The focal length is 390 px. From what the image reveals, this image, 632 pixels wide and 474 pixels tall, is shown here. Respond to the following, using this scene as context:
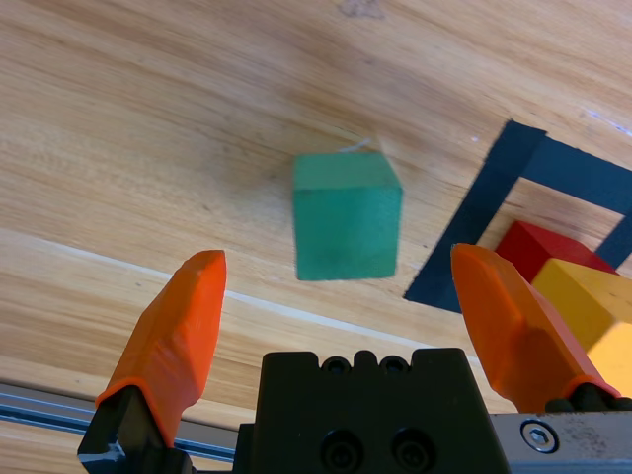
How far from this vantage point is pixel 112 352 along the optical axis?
0.229m

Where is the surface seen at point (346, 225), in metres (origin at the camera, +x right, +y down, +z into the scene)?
(0.012, -0.005, 0.145)

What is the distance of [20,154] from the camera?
0.169 meters

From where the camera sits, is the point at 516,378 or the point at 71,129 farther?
the point at 71,129

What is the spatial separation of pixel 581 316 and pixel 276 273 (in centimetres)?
13.3

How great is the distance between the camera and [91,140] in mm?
167

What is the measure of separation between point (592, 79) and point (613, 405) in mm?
140

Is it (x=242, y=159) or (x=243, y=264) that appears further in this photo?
(x=243, y=264)

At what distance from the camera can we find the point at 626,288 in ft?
0.482

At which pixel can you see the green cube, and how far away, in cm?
[346, 216], 14.3 cm

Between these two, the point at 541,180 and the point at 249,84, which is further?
the point at 541,180

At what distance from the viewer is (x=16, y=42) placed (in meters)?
0.148

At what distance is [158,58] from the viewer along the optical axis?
0.152 m

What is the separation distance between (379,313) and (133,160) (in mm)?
148

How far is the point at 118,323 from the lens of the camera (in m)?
0.218

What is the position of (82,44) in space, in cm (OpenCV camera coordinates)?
(-9.0, -7.6, 14.9)

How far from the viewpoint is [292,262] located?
0.659ft

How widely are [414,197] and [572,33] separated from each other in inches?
3.47
